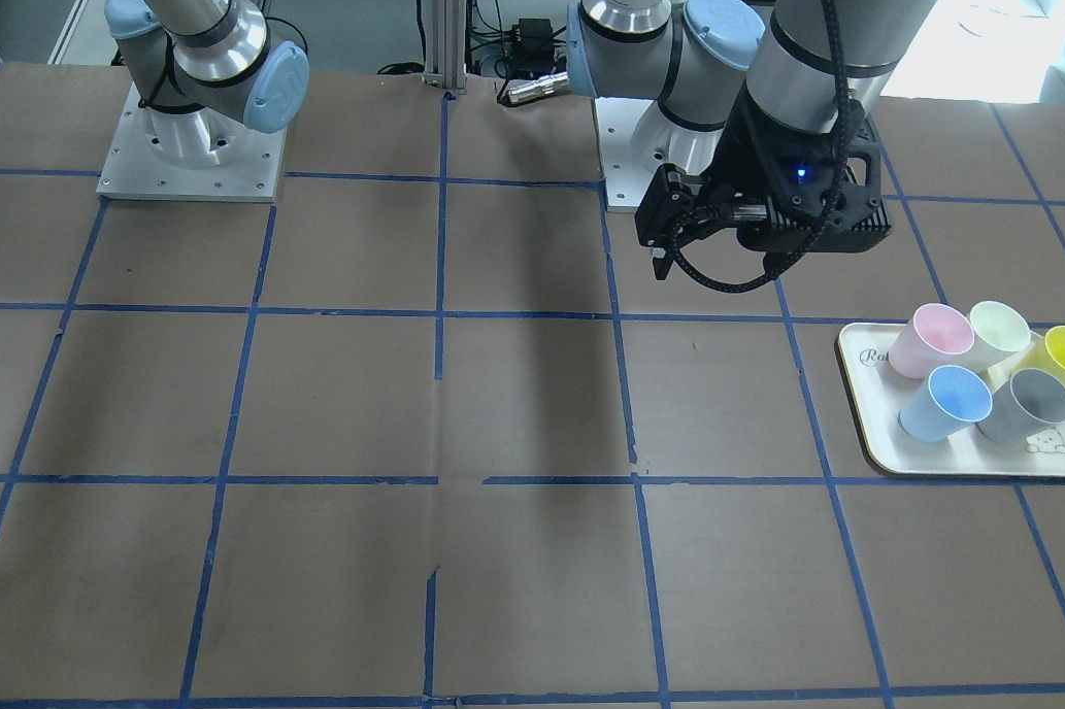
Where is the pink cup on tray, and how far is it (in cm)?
(936, 332), 93.6 cm
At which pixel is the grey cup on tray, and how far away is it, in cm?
(1030, 400), 88.8 cm
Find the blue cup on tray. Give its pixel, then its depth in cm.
(953, 399), 89.5 cm
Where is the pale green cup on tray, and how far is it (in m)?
(998, 332), 0.937 m
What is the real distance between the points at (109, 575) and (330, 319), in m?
0.394
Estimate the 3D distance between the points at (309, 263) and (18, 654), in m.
0.564
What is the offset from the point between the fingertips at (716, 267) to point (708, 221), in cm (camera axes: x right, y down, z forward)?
-2.8, -2.2, -7.4
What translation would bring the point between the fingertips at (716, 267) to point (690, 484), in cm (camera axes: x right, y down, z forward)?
5.7, 22.0, 28.5
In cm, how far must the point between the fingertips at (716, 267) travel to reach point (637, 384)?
36.6
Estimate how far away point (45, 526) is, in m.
0.804
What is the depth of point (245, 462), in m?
0.856
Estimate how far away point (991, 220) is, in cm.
109.8
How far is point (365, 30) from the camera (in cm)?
230.3
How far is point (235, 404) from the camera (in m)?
0.893
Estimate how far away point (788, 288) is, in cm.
102.4
